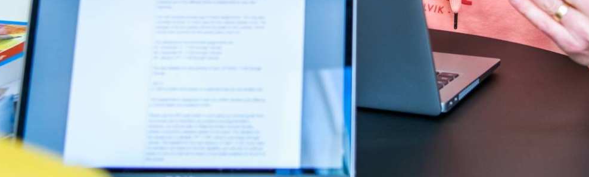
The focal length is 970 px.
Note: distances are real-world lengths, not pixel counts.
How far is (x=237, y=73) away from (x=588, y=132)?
40cm

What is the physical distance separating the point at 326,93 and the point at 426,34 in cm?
20

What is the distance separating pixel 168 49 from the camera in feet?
2.78

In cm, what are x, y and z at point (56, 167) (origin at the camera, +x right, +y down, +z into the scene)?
(-10, 3, 41)

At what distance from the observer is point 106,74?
861 millimetres

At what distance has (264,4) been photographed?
2.81 feet

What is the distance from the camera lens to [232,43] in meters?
0.84

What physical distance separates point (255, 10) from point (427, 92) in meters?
0.26

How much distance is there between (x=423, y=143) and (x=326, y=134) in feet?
0.58

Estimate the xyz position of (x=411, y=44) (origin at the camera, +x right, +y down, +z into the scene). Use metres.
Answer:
(0.12, -0.05, 1.01)

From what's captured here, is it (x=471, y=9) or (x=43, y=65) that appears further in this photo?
(x=471, y=9)

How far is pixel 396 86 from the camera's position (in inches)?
41.0

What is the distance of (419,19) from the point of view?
991mm

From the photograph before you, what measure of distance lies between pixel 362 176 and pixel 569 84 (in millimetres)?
410

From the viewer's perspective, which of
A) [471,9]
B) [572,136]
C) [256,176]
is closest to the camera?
[256,176]

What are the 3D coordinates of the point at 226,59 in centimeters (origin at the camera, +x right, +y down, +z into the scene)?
(-6, -2, 84)

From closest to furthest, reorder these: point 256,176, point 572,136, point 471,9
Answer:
point 256,176 < point 572,136 < point 471,9

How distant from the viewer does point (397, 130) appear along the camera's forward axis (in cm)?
101

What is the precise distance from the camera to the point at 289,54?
33.1 inches

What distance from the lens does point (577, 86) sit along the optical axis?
1.18 m

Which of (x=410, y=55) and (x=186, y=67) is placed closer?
(x=186, y=67)

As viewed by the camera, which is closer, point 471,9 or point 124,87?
point 124,87

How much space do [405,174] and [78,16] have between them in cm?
33
